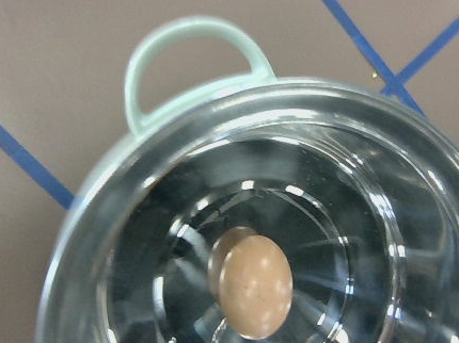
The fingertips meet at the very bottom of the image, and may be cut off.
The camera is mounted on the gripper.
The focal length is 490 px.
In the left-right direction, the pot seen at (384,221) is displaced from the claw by 6.4 centimeters right.
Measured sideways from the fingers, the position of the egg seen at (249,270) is 2.1 centimeters left.
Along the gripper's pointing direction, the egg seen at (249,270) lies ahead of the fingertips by 10.8 centimeters.
